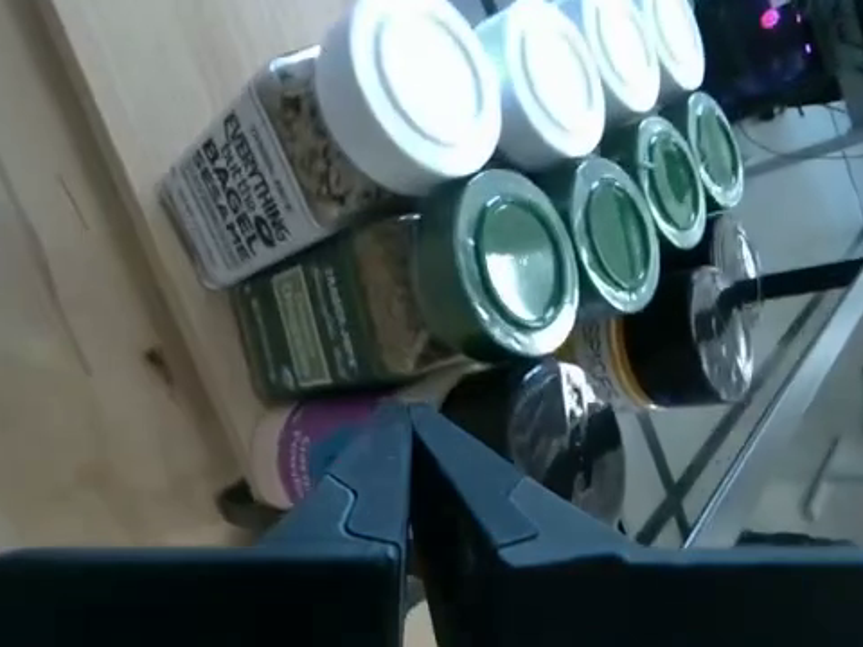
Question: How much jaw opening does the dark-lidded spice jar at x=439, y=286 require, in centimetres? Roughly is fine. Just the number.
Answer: 4

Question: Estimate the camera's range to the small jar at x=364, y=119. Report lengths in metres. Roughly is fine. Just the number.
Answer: 0.12

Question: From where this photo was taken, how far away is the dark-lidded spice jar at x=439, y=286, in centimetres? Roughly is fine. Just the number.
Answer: 13

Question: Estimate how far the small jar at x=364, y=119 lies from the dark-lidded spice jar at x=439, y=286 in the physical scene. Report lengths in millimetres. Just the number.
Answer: 38

